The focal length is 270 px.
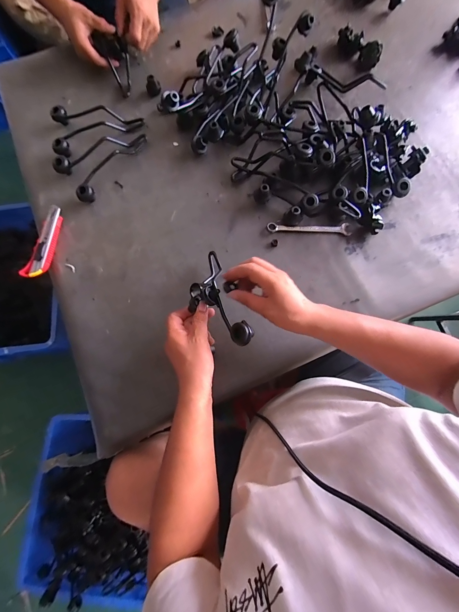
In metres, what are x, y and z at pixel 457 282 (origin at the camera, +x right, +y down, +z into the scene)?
(0.415, -0.042, 0.486)

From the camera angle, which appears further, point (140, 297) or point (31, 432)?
point (31, 432)

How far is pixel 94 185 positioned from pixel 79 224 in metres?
0.091

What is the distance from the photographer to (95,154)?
0.574 meters

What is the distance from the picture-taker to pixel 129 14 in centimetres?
54.5

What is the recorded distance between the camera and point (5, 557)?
113.9cm

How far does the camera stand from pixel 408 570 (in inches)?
6.87

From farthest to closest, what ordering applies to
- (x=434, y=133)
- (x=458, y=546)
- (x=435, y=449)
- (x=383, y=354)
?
(x=434, y=133)
(x=383, y=354)
(x=435, y=449)
(x=458, y=546)

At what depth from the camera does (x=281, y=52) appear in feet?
1.835

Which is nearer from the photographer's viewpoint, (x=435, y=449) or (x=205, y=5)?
(x=435, y=449)

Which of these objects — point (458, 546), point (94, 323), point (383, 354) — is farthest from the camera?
point (94, 323)

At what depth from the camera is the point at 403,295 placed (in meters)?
0.492

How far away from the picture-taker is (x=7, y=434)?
1.148m

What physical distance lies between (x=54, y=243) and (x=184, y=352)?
1.211ft

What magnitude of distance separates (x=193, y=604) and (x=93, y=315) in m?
0.426

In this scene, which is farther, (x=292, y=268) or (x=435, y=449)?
(x=292, y=268)

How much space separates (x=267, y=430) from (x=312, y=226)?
1.247ft

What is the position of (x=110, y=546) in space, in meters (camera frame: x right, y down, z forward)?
(-0.345, 0.695, 0.770)

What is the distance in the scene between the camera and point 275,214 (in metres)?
0.540

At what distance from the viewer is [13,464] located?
1.143 metres

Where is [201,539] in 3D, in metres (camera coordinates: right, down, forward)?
(-0.036, 0.301, 0.344)

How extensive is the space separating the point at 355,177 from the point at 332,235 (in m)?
0.140

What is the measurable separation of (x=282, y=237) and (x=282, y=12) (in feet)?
1.952
